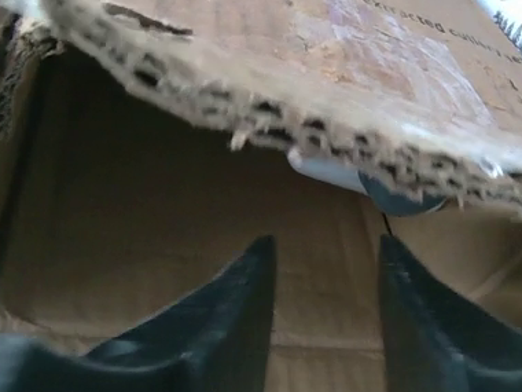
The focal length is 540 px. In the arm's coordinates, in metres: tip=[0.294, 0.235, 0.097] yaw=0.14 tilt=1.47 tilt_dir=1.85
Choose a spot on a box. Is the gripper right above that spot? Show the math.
Box: pixel (231, 11)
Spot straight below the gripper: (506, 301)
Gap right in the image ≈ 0.031 m (as if seen from straight overhead; perspective puts the point's pixel left of the landing spot)
Gap up in the image ≈ 0.033 m
Image right, in the arm's axes = (cos(yaw), sin(yaw)) = (cos(0.14), sin(0.14)) = (0.990, 0.140)
Image up, in the arm's axes = (-sin(yaw), cos(yaw)) = (-0.140, 0.990)
Move = gap right · image right + gap up · image up = 0.031 · (0.990, 0.140) + 0.033 · (-0.140, 0.990) = (0.026, 0.037) m
New position = tip + move = (0.294, 0.235) + (0.026, 0.037) = (0.320, 0.272) m
Distance to move = √(0.026² + 0.037²) = 0.045 m
Lined up (within 0.02 m)? 0.045 ≥ 0.02, so no
